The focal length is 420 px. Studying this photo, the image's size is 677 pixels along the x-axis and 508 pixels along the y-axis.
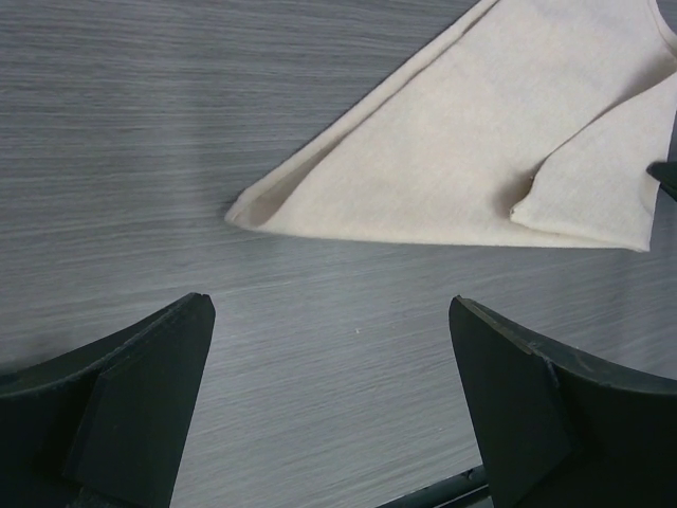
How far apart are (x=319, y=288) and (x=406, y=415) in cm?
15.3

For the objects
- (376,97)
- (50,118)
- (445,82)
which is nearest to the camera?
(50,118)

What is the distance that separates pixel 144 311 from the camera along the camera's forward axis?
276 mm

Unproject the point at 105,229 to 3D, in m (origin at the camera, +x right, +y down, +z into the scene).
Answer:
(-0.148, -0.017, 0.260)

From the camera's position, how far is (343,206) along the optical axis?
32.3 cm

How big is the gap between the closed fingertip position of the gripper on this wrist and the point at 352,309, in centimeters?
19.4

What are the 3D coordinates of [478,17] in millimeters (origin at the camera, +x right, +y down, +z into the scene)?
(118, -203, 349)

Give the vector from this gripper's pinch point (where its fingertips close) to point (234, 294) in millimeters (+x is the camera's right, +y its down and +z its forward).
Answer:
(-73, 9, 150)

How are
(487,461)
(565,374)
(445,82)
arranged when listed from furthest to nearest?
(445,82) → (487,461) → (565,374)

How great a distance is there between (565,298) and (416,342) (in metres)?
0.194

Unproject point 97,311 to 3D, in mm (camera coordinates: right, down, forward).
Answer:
(-155, 36, 265)

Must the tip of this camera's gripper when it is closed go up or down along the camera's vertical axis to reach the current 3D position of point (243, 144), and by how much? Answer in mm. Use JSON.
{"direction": "up", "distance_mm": 96}

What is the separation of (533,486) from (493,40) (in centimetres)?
37.1

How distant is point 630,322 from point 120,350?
582 millimetres

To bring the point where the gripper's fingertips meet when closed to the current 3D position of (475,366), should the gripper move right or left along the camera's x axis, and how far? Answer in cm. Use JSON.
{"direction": "right", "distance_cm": 4.4}

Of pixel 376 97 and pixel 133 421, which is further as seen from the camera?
pixel 376 97

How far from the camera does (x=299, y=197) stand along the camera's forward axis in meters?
0.307

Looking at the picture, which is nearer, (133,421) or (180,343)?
(133,421)

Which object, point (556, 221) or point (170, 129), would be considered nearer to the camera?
point (170, 129)

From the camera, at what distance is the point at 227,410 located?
31.0cm

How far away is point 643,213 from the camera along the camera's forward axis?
1.542 feet

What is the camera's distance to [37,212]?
0.801 feet

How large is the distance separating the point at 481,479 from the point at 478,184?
0.313 m

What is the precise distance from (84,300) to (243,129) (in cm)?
15.2

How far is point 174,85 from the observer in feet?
0.866

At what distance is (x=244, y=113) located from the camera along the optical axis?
28.4 cm

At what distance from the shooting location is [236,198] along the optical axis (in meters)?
0.290
